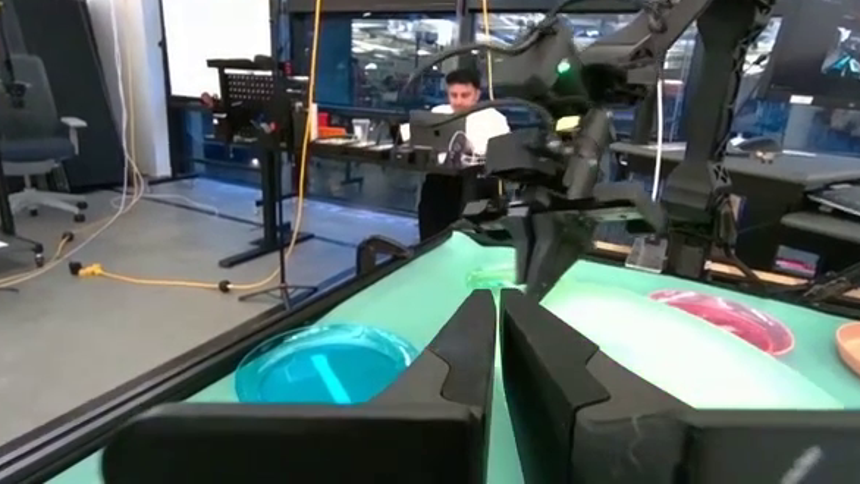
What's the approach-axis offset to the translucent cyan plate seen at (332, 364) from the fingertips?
26.9 centimeters
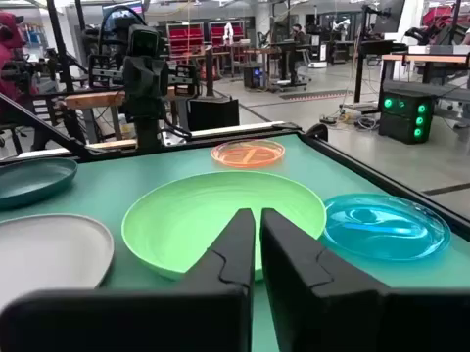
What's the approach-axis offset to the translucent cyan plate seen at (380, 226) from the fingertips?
25.9 centimeters
